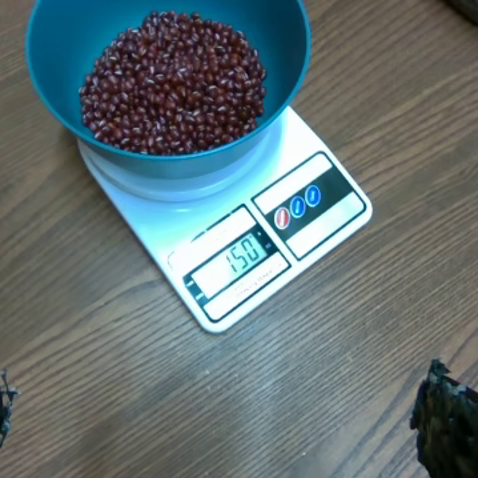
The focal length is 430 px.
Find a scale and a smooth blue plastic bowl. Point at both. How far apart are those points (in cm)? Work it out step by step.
Scale: at (235, 227), depth ≈ 30.3 cm
Smooth blue plastic bowl: at (75, 27), depth ≈ 28.7 cm
Difference across the image ≈ 17.1 cm
Depth difference = 30.3 - 28.7 = 1.6 cm
Total distance = √(difference across the image² + depth difference²) = √(17.1² + 1.6²) = 17.2 cm
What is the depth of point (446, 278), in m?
0.32
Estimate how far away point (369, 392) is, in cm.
29.0
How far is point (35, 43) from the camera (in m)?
0.25
